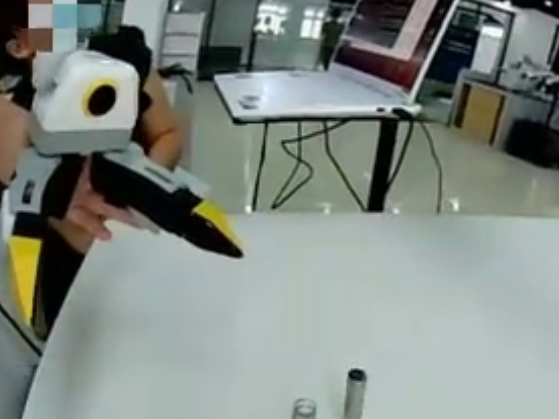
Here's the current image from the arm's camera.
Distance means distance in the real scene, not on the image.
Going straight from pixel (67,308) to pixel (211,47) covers 552.4 cm.
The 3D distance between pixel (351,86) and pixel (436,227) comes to 29.1 cm.
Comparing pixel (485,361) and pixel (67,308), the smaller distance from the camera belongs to pixel (485,361).
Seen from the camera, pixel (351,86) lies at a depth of 73.2 cm.
